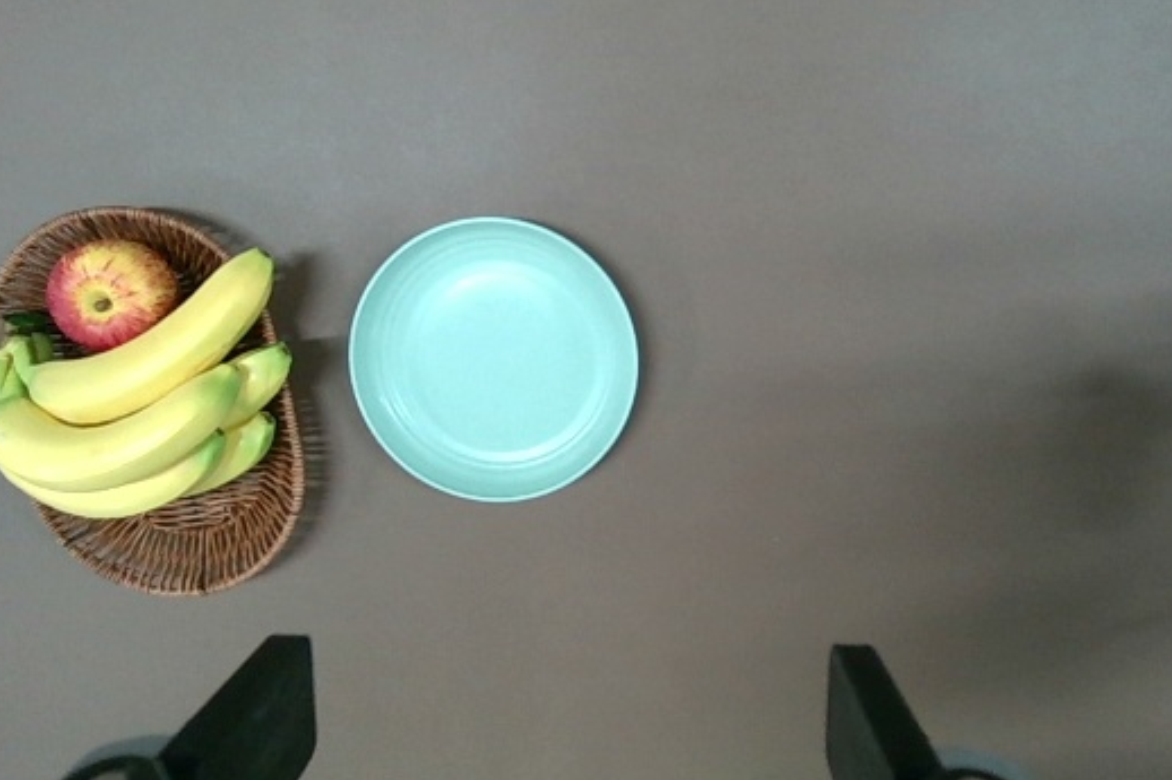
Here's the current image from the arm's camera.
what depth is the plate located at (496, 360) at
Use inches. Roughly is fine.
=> Close to 24 inches.
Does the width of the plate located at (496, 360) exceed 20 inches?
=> no
